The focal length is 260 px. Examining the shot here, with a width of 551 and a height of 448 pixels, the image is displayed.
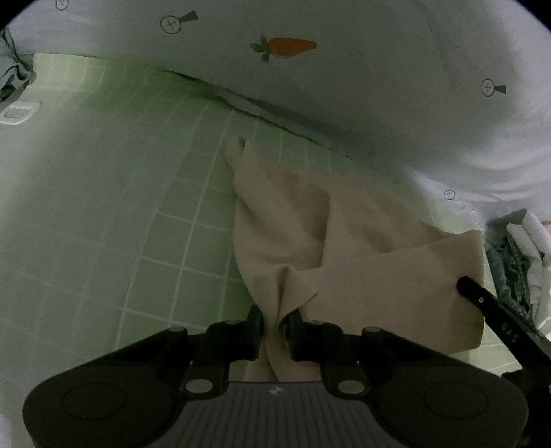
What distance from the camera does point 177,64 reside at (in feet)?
0.839

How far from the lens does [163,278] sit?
6.91 inches

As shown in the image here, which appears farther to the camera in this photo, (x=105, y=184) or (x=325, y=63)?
(x=325, y=63)

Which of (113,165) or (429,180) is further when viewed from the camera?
(429,180)

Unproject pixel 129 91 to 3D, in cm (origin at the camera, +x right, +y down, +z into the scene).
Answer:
(-20.1, -19.7, 25.9)

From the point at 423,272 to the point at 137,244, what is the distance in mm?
238

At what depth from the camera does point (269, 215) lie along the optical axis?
8.79 inches

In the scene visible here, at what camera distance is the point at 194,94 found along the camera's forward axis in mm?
294

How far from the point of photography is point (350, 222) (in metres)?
0.254

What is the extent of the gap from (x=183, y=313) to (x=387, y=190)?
31.7 cm

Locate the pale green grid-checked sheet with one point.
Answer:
(103,213)

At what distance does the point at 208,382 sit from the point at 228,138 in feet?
0.886

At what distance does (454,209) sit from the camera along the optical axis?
0.445 metres

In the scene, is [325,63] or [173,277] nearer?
[173,277]

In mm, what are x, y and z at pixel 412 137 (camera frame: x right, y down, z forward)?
(201, -151, 326)

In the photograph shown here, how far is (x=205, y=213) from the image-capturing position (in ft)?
0.712

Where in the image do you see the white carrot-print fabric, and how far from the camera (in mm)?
[344, 85], 269 mm

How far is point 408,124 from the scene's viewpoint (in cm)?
30.6

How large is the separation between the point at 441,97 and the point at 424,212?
18.9cm
